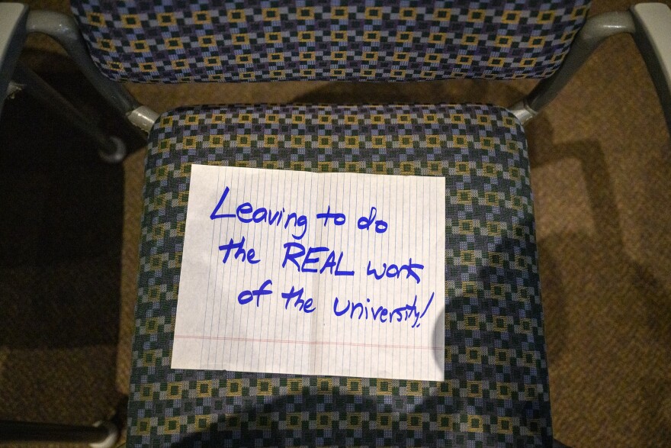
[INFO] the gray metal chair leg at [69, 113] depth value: 99.5 centimetres
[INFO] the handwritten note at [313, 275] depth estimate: 69.9 centimetres
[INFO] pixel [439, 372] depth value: 68.3 centimetres
